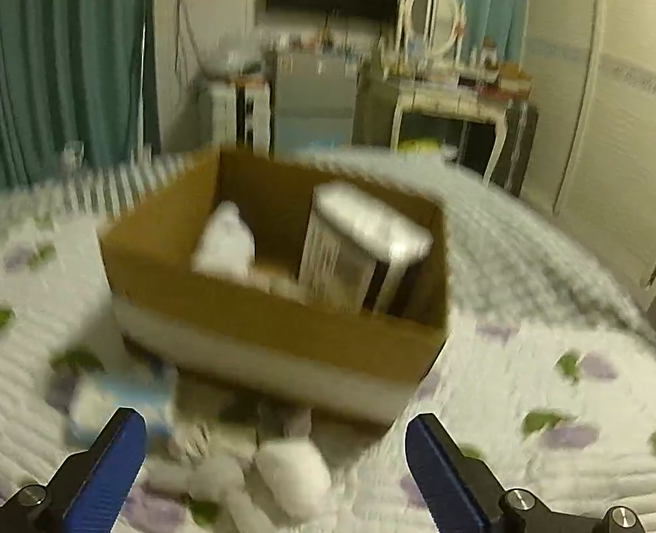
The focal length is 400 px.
Input: Tell me the distance from the viewpoint to the cardboard box near (277, 318). No need to be exact.
Output: 219 mm
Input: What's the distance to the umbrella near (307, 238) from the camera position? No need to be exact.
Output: no umbrella visible
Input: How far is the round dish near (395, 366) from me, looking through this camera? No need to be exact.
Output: not in view
